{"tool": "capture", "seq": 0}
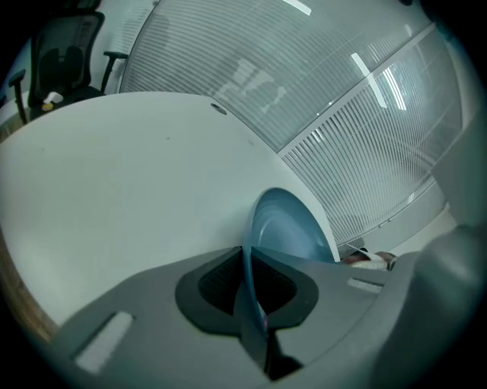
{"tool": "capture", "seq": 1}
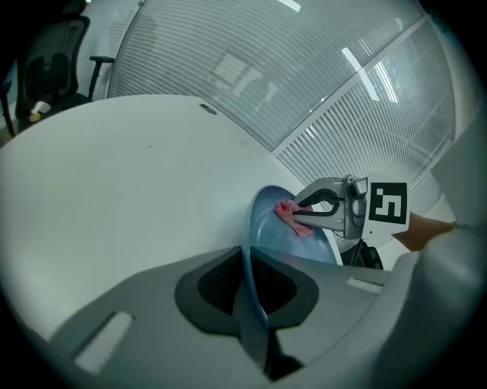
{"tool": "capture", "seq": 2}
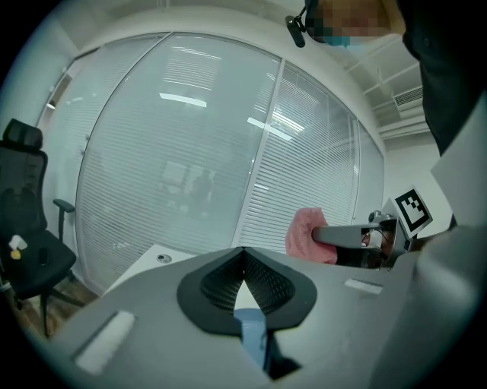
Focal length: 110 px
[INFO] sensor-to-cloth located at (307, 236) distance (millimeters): 156
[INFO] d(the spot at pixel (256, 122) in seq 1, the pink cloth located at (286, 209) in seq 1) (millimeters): 420
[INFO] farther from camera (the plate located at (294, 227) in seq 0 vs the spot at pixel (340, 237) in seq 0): spot at pixel (340, 237) in seq 0
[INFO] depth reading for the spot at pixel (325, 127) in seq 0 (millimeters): 407
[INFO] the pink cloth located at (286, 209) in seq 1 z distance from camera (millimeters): 182
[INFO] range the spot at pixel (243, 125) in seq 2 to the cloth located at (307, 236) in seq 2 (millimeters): 646
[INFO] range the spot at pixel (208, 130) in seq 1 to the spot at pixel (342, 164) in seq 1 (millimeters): 648
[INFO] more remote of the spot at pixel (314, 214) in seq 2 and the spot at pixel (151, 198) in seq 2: spot at pixel (151, 198) in seq 2
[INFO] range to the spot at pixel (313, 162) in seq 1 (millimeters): 508
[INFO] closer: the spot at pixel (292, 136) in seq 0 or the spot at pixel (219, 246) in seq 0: spot at pixel (219, 246) in seq 0
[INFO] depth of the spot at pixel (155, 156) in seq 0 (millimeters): 108
